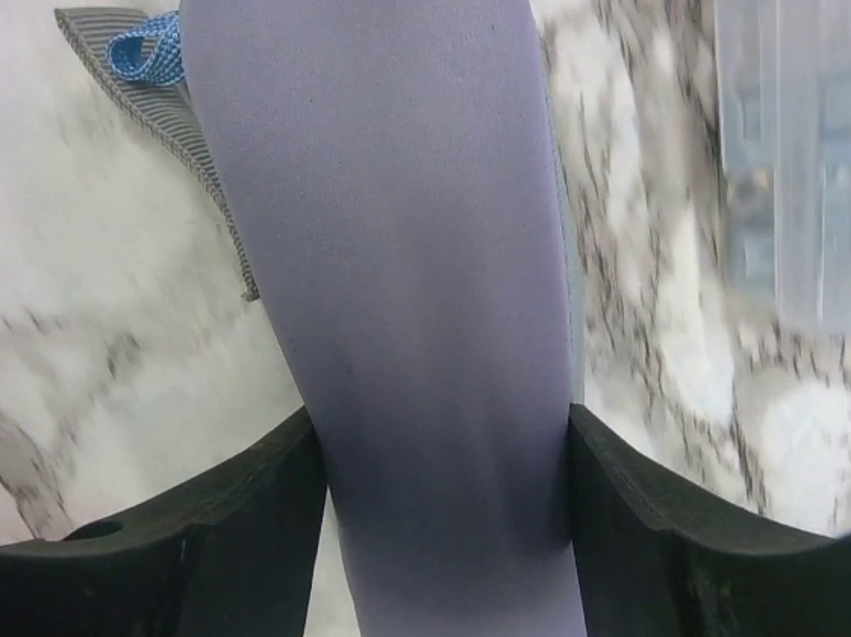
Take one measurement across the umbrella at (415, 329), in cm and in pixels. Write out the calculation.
True span ≈ 5.9 cm
Edges: (282, 347), (569, 309)
Apparent span = √((569 - 282)² + (347 - 309)²) = 290 px
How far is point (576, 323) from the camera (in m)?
0.184
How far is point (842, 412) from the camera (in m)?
0.218
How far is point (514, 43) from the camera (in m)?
0.104
